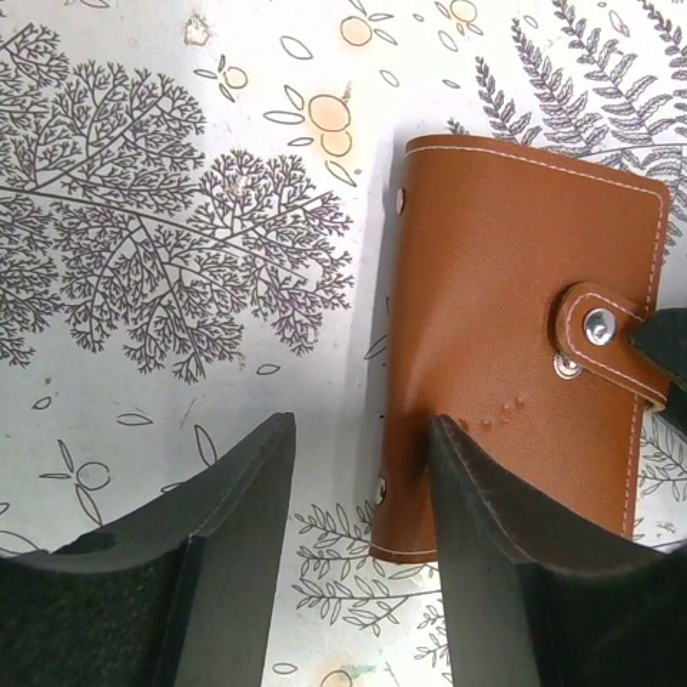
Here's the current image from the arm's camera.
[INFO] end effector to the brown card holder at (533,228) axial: 4 centimetres
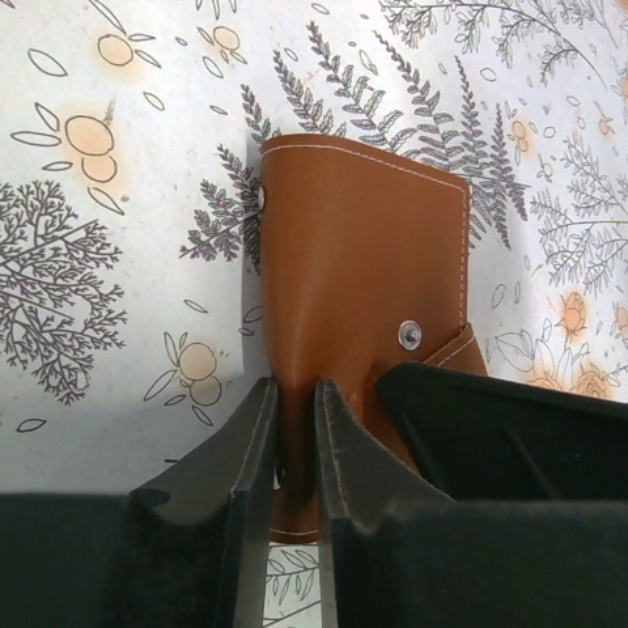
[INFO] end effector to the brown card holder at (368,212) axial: 4 centimetres
